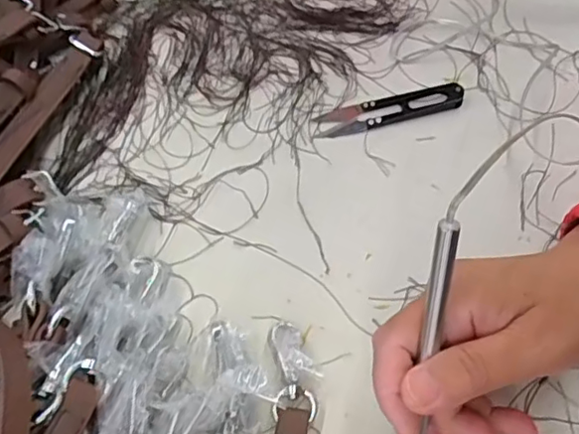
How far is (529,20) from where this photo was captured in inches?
16.64

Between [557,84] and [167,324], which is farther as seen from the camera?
[557,84]

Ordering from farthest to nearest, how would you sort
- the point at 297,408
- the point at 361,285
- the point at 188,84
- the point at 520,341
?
the point at 188,84
the point at 361,285
the point at 297,408
the point at 520,341

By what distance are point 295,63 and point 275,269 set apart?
161 mm

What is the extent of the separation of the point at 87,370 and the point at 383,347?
152 mm

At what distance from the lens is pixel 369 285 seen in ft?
1.123

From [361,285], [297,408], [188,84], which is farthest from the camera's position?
[188,84]

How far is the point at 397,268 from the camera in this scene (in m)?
0.346

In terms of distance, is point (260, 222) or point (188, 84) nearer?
point (260, 222)

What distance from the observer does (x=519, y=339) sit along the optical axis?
23.4cm

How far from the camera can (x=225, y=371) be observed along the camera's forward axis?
31.3 cm

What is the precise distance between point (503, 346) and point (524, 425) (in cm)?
5.4

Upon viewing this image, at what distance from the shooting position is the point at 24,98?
15.67 inches

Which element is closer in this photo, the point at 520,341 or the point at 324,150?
the point at 520,341

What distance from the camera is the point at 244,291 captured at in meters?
0.350

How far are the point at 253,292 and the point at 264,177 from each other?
3.13 inches

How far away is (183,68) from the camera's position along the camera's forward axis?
1.443ft

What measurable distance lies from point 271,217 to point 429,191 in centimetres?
10.0

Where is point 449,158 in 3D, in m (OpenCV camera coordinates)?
(0.103, -0.038, 0.376)

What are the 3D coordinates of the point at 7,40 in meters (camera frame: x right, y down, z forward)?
(-0.180, -0.113, 0.418)

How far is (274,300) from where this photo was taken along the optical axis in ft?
1.130

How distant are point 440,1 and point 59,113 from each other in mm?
279

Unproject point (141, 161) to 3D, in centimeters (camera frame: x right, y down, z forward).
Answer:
(-9.4, -3.5, 40.3)
